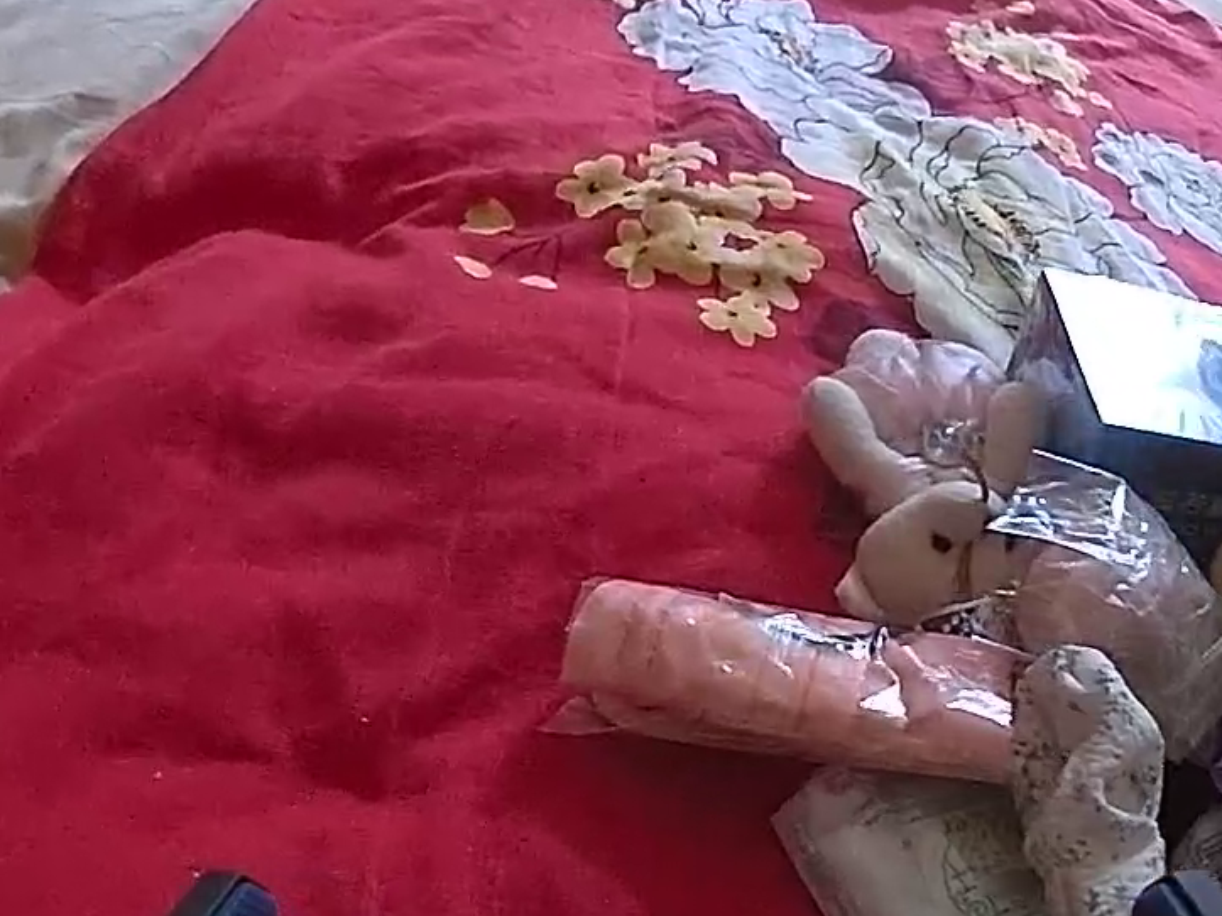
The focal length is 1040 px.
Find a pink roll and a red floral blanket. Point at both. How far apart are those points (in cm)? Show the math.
Pink roll: at (776, 680), depth ≈ 20.9 cm
Red floral blanket: at (252, 485), depth ≈ 23.7 cm
Offset in the image plane ≈ 13.3 cm
Depth offset = 23.7 - 20.9 = 2.8 cm
Total distance = √(offset in the image plane² + depth offset²) = √(13.3² + 2.8²) = 13.6 cm
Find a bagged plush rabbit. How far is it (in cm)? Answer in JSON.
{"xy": [996, 553], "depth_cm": 23.1}
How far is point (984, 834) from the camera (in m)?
0.205
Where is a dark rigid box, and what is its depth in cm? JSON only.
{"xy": [1190, 392], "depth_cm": 24.9}
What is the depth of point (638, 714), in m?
0.214
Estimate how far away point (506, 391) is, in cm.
26.7
